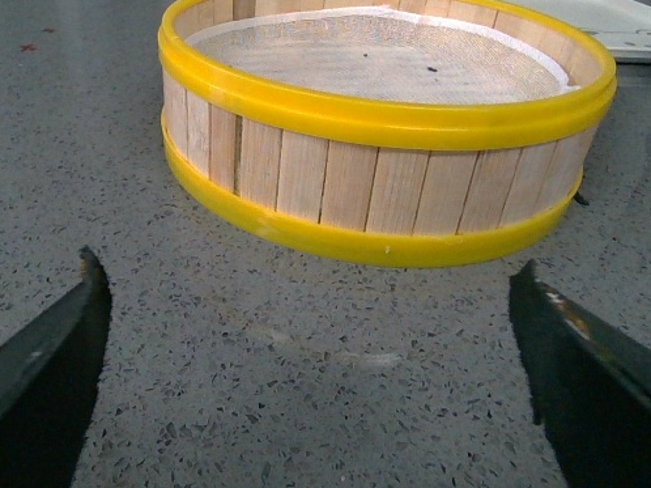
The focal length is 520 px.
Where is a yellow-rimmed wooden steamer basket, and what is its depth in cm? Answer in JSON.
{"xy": [332, 174], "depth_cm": 18.7}
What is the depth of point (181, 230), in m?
0.217
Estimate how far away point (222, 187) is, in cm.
21.7
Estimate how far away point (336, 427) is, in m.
0.146
